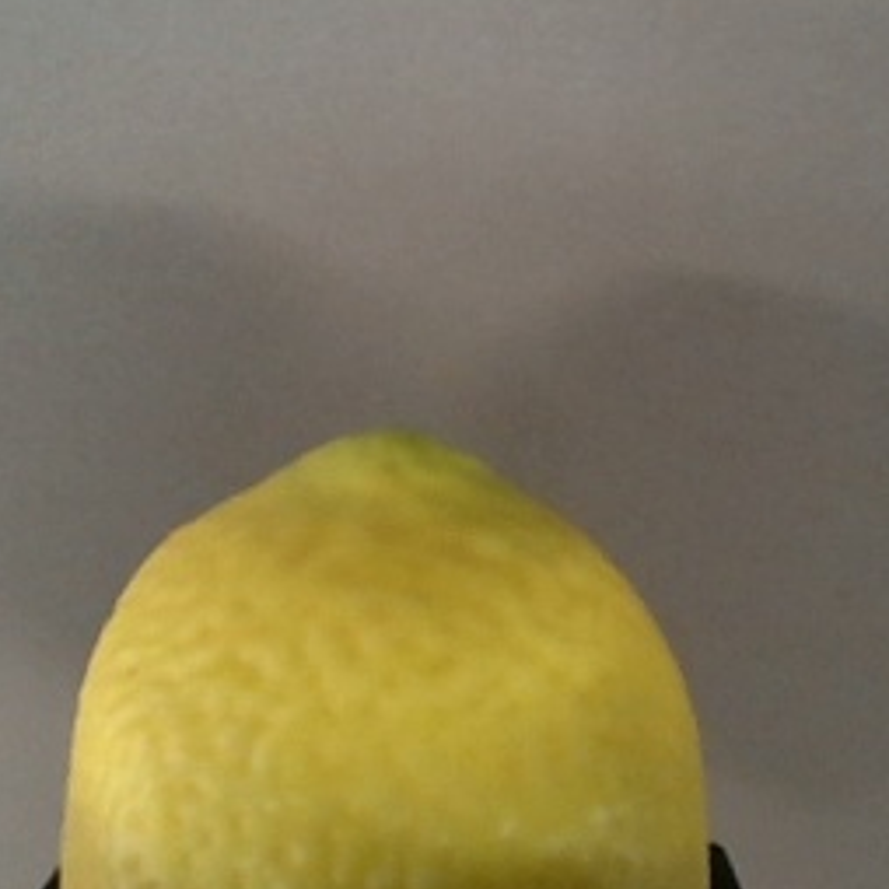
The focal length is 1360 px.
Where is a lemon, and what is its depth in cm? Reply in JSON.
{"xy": [386, 824], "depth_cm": 10.6}
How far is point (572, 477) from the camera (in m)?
0.203
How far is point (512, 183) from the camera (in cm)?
18.1
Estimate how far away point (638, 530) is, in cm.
20.7
